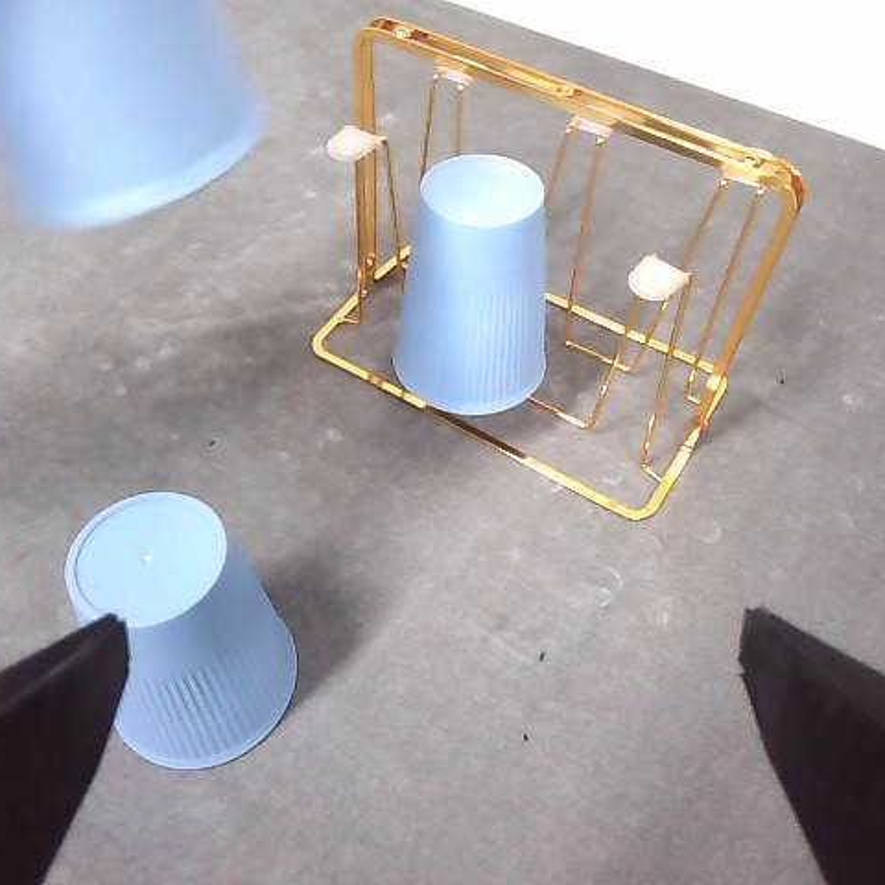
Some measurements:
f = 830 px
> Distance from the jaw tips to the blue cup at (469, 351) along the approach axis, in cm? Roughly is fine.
29cm along the approach axis.
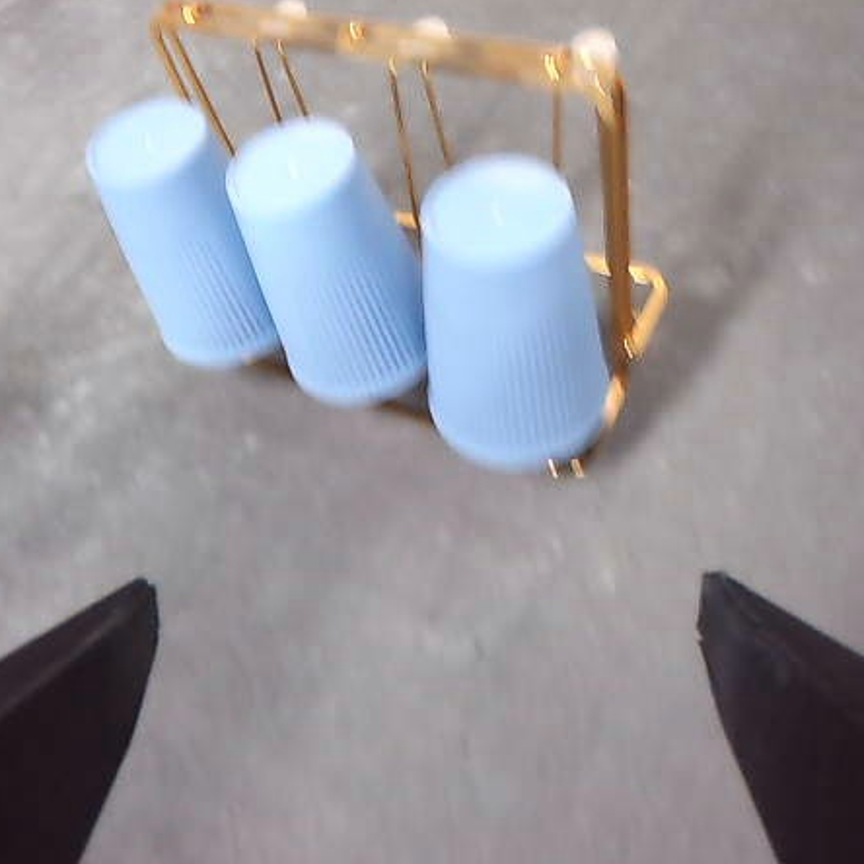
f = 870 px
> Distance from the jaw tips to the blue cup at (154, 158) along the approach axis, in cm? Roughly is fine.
29cm along the approach axis.
